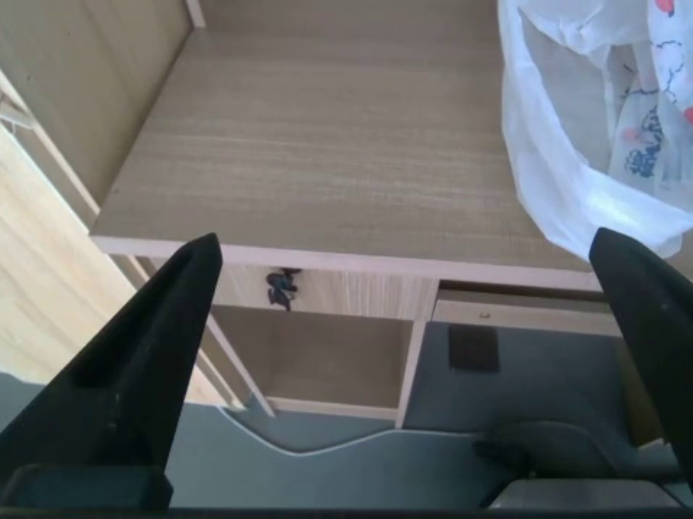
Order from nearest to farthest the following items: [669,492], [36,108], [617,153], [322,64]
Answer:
[36,108], [617,153], [322,64], [669,492]

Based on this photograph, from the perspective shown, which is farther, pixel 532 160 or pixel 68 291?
pixel 68 291

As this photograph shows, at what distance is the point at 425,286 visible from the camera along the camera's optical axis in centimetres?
48.3

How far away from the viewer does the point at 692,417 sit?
8.6 centimetres

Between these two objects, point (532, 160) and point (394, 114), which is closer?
point (532, 160)

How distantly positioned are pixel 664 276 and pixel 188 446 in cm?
110.2

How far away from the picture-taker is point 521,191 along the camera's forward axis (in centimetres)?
41.3

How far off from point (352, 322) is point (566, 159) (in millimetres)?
715

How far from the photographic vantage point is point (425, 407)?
1066 millimetres

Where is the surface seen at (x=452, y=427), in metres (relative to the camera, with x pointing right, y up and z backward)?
(0.235, -0.371, -1.041)

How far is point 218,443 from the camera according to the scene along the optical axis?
3.410ft

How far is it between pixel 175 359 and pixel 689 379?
10.0cm

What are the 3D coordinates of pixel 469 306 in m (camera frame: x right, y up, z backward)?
(0.134, -0.052, -0.516)

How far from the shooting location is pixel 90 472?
67 millimetres

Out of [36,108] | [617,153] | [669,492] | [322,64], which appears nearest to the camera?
[36,108]

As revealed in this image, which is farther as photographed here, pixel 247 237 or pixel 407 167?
pixel 407 167

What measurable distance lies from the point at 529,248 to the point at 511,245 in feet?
0.049

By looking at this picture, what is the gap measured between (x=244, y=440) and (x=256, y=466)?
0.061 meters

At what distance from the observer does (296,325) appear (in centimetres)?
101.6

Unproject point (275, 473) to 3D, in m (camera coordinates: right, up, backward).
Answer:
(-0.148, -0.451, -1.002)

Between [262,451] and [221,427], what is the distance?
10.7 cm

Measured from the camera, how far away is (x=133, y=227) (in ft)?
1.444

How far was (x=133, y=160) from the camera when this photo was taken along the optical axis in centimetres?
48.8
